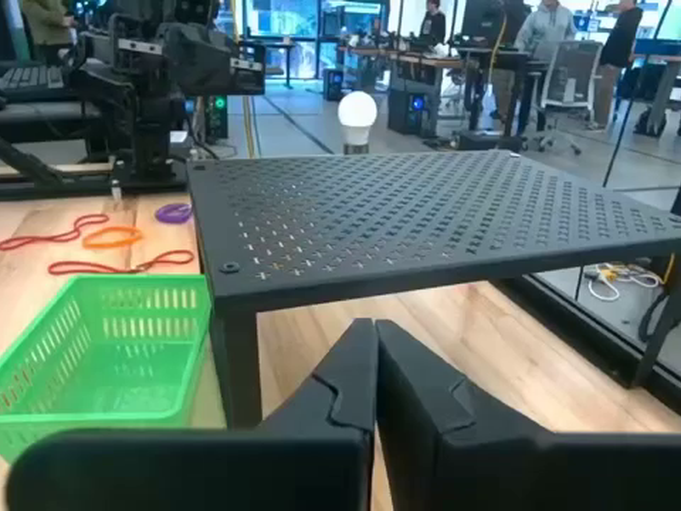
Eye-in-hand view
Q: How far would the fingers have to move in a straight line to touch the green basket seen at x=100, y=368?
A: Distance is 31.0 centimetres.
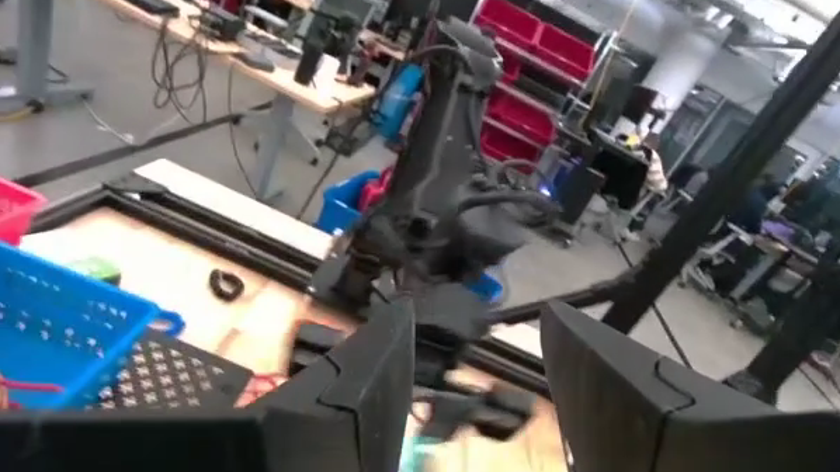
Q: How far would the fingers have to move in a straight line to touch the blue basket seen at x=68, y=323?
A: Distance is 30.4 centimetres.
